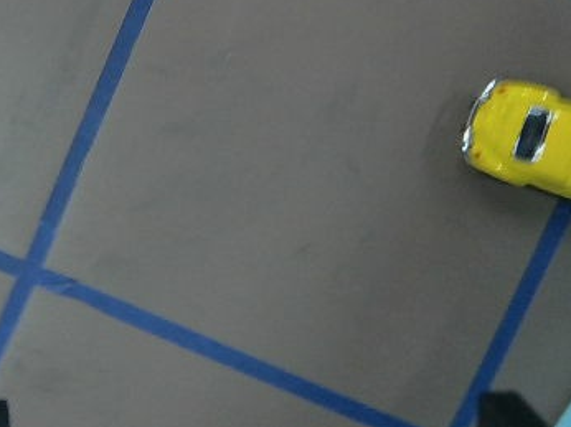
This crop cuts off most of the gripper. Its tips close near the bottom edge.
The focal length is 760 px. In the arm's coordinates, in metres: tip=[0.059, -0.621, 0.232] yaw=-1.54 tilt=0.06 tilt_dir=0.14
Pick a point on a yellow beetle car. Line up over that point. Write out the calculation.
Yellow beetle car: pixel (528, 136)
Where the gripper would land: (211, 236)
Offset right in the image ≈ 0.148 m
Offset up in the image ≈ 0.050 m
Image right, in the arm's axes = (cos(yaw), sin(yaw)) = (cos(-1.54), sin(-1.54)) = (0.031, -1.000)
Image up, in the arm's axes = (-sin(yaw), cos(yaw)) = (1.000, 0.031)
Move = offset right × image right + offset up × image up = 0.148 × (0.031, -1.000) + 0.050 × (1.000, 0.031) = (0.055, -0.146) m
Target = tip + move = (0.059, -0.621) + (0.055, -0.146) = (0.114, -0.767) m
Distance to move = √(0.055² + (-0.146)²) = 0.156 m
Lined up before moving (within 0.02 m)? 0.156 ≥ 0.02, so no
